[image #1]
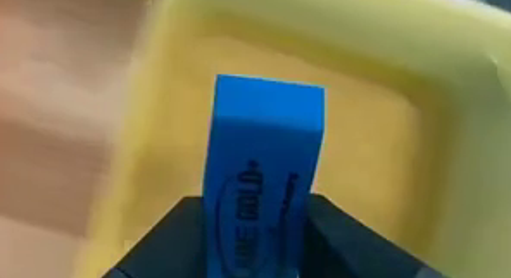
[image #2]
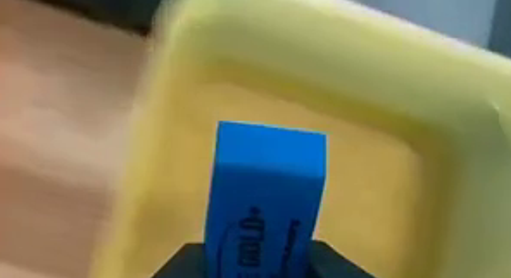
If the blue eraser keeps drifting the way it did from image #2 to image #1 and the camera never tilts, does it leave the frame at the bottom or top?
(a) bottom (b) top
(b) top
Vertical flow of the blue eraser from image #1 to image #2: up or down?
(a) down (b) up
(a) down
